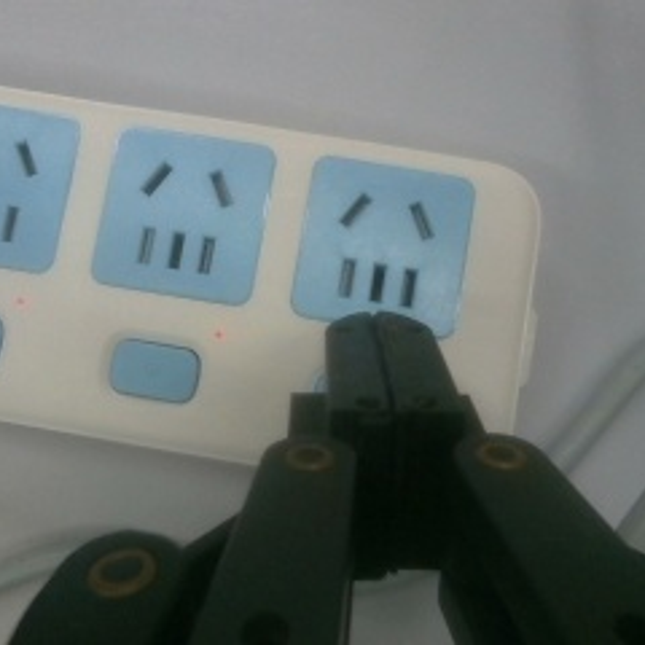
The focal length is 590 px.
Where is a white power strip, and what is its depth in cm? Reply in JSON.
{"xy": [157, 391], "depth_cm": 11.9}
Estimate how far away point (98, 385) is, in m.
0.119
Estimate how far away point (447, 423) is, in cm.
7.6
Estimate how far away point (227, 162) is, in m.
0.122
